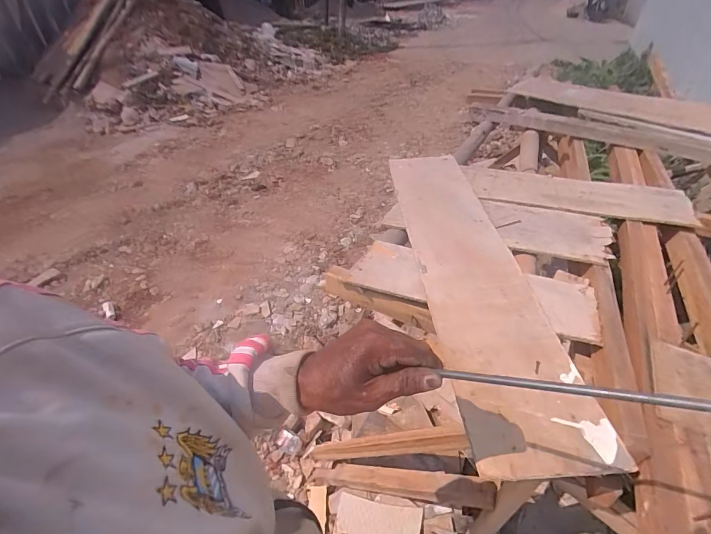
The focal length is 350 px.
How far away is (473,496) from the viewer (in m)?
0.926

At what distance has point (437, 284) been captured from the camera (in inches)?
27.38

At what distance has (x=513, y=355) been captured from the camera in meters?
0.572

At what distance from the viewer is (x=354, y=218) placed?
260.4cm

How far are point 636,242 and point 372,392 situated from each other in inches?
33.82

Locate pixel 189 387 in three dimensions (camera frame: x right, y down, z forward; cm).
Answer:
(-12.5, 9.0, 26.2)

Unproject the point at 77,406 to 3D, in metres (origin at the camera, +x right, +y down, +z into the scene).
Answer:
(-0.151, 0.076, 0.189)

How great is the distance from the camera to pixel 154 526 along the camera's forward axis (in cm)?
17.5

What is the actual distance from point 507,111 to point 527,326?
1189 millimetres

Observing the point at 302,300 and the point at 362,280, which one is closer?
the point at 362,280

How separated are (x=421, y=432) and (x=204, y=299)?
5.143ft

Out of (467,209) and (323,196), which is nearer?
(467,209)

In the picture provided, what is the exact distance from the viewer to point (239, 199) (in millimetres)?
2766

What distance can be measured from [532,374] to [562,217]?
0.506m

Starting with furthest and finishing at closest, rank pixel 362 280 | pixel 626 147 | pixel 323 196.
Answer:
pixel 323 196
pixel 626 147
pixel 362 280

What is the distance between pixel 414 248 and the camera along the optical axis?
788 mm

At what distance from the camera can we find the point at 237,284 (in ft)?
6.982

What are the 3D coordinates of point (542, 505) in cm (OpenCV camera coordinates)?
(68.2, 86.8, 127.0)

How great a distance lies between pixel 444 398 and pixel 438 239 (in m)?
0.783

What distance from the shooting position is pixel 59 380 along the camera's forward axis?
0.192m

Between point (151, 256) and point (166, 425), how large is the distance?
2.484 metres

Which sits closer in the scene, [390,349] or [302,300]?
[390,349]

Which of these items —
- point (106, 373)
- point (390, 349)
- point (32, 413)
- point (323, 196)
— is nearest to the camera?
point (32, 413)
